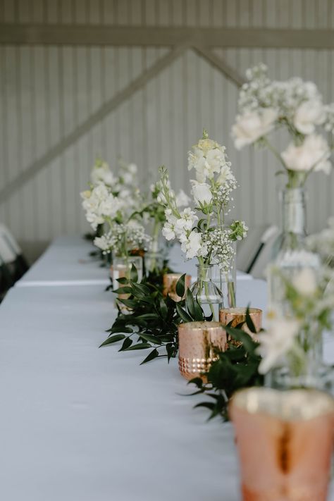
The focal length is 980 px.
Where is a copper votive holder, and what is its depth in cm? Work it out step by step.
Pixel: (199, 347)
Edge pixels: (185, 378), (210, 322)
Apparent size = √((210 − 185)² + (378 − 322)²) = 61 px
Real size ≈ 8.8 cm
Distance = focal length × real size ÷ apparent size = 980 × 8.8 ÷ 61 = 141.4 cm
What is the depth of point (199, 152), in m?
1.606
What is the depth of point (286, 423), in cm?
98.0
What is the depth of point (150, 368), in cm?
155.8
